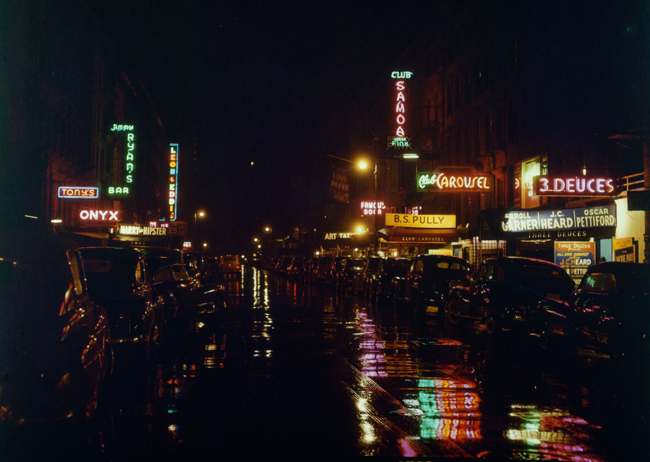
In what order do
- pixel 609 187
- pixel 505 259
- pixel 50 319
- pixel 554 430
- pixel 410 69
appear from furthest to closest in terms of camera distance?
pixel 410 69 > pixel 609 187 > pixel 505 259 > pixel 554 430 > pixel 50 319

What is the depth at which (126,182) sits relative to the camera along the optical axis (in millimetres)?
37938

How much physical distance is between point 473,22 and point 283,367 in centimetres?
3058

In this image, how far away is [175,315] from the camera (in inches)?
538

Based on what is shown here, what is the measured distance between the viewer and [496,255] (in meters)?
30.5

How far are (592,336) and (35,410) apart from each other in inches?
361

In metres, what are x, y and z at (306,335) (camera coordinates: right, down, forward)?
(-0.45, 2.51, 13.62)

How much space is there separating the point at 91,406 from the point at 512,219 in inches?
776

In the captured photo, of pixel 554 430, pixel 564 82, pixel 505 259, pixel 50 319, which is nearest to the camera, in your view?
pixel 50 319

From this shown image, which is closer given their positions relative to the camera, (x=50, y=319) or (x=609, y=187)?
(x=50, y=319)

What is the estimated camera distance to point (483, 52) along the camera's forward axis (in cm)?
3291

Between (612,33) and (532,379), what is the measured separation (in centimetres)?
1705

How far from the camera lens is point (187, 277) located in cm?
1442

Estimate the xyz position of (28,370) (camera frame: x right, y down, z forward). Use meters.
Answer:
(-2.26, 1.06, 4.33)

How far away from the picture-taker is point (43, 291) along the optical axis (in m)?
4.70

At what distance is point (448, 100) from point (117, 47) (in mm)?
25328

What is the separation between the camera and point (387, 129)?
192 ft

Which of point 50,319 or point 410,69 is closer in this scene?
point 50,319

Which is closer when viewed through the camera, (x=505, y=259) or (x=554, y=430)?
(x=554, y=430)

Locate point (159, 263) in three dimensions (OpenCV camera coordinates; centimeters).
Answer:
(-409, 80, 1407)

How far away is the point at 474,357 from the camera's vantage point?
10.9 meters

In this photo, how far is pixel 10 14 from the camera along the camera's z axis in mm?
22609

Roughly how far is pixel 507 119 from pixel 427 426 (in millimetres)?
26445
